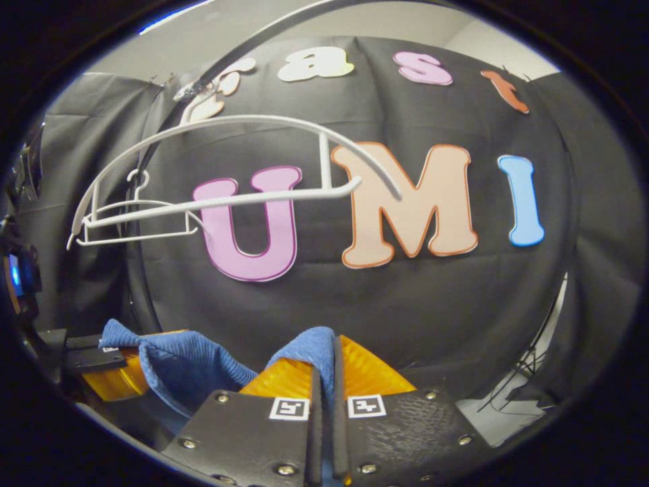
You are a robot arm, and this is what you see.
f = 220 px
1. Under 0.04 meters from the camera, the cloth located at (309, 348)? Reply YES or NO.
NO
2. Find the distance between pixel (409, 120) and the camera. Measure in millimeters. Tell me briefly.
From where the picture was taken, pixel (409, 120) is about 425 millimeters away.
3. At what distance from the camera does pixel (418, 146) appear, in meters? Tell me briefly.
In this image, the depth of pixel (418, 146) is roughly 0.423 meters.
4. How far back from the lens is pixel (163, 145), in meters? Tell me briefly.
The camera sees pixel (163, 145) at a depth of 0.428 meters.
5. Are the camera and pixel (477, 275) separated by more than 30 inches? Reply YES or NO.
NO
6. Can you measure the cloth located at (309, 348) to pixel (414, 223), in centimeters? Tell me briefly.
The distance of the cloth located at (309, 348) from pixel (414, 223) is about 39.0 centimeters.
